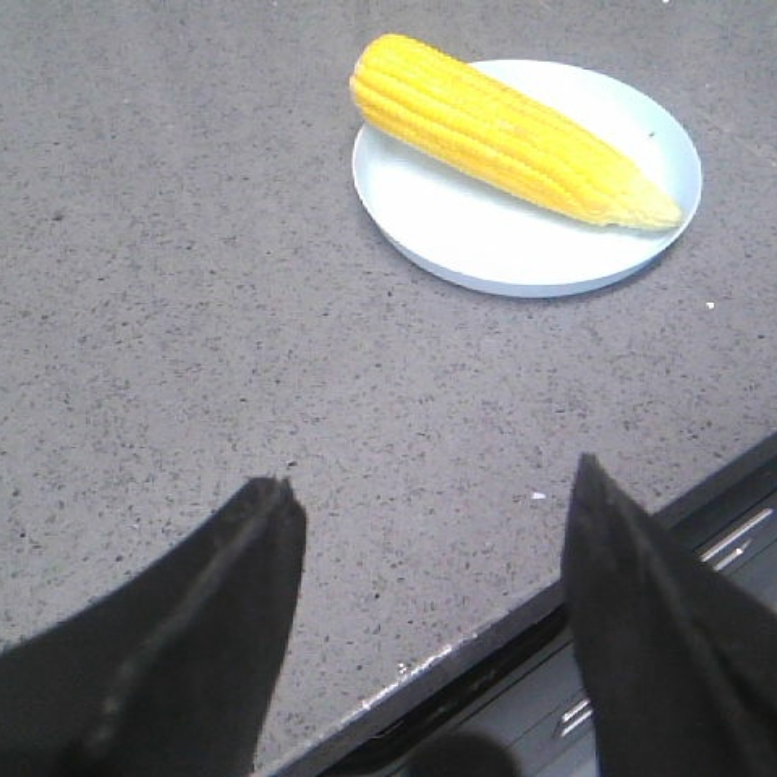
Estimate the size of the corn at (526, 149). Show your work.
Real span ≈ 18.1 cm
Opposite edges: (358, 63), (675, 225)
Apparent span = √((675 - 358)² + (225 - 63)²) = 356 px
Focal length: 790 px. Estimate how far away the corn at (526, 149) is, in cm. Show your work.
Depth = focal length × real span / apparent span = 790 × 18.1 / 356 = 40.2 cm
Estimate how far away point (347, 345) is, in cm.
36.9
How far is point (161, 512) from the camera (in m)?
0.317
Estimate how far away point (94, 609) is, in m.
0.079
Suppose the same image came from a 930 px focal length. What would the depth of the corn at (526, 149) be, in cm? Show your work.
Depth = focal length × real span / apparent span = 930 × 18.1 / 356 = 47.3 cm
